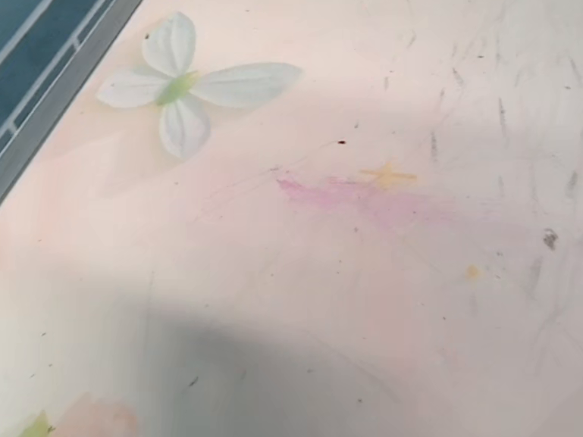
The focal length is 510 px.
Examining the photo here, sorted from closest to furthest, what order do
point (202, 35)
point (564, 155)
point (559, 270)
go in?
point (559, 270) < point (564, 155) < point (202, 35)

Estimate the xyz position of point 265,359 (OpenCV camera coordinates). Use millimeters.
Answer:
(-12, 51, 202)

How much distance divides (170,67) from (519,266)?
0.189 m

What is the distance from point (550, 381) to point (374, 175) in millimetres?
94

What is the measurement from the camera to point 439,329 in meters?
0.211

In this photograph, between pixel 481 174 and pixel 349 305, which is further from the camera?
pixel 481 174

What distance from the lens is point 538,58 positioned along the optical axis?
28.3 cm

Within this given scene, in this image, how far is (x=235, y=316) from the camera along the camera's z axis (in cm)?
21.1

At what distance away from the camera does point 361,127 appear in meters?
0.260

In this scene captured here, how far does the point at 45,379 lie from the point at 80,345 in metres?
0.019

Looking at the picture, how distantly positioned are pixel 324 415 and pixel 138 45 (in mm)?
214

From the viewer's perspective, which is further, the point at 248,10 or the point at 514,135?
the point at 248,10

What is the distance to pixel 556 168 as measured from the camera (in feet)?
0.815

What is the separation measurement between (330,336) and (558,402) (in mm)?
72

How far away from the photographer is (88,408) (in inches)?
7.43

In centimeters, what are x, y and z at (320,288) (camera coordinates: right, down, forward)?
(0.8, 2.7, 21.8)

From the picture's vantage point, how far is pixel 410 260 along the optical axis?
0.739 feet

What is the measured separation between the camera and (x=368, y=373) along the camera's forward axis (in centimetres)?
20.2

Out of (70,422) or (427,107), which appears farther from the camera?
(427,107)

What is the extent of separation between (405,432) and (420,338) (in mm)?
33

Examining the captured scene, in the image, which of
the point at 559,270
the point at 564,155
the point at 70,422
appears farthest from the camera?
the point at 564,155

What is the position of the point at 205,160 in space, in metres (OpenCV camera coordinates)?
(-0.045, -0.026, 0.251)

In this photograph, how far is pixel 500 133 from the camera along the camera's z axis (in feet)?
0.847
